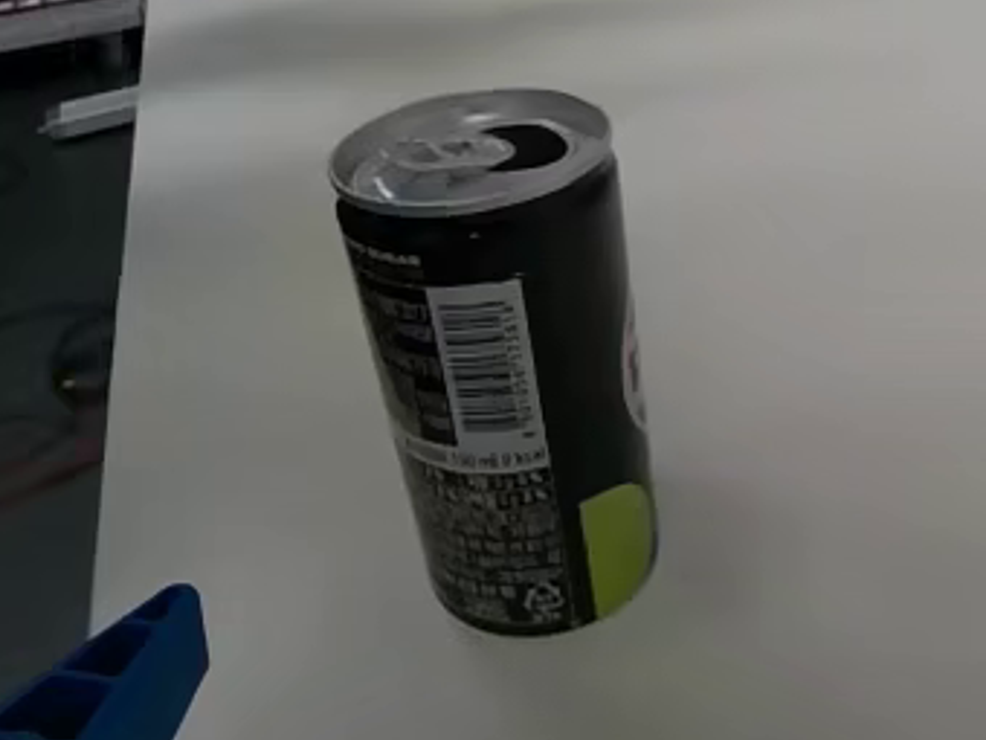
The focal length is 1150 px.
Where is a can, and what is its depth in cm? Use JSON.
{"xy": [488, 271], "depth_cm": 19.4}
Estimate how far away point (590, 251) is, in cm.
20.3
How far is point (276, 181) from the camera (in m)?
0.466
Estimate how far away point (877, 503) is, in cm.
26.5
